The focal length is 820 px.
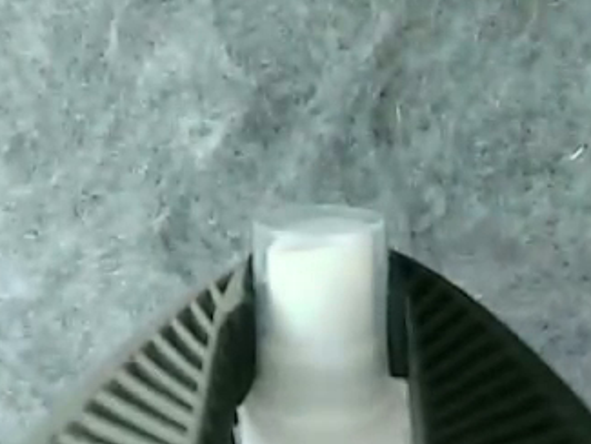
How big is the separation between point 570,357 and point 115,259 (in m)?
0.087

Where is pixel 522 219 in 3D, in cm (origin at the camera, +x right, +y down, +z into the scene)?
(4.2, 0.0, 14.7)

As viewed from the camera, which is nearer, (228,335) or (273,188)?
(228,335)

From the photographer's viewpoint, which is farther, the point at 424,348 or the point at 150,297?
the point at 150,297

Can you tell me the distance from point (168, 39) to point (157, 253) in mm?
39

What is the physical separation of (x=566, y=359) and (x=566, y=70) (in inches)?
2.13

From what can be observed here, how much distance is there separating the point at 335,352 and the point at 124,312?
2.05 inches

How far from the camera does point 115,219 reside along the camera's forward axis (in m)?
0.155

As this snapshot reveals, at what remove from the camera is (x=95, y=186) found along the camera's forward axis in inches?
6.04

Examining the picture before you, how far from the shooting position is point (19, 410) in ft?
0.539

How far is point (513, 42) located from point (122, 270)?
83 mm

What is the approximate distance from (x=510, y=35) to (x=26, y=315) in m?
0.103

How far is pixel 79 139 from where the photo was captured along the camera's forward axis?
15.2 centimetres

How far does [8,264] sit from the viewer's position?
0.158 meters

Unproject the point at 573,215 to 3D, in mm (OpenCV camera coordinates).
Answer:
(51, -1, 146)

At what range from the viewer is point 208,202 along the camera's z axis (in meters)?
0.152

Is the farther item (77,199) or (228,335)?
(77,199)

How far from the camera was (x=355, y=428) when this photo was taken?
124 mm

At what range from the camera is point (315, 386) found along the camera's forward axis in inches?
4.84

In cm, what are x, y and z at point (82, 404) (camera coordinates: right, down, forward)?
(-2.6, 2.2, 10.3)

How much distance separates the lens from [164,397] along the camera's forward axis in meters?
0.103
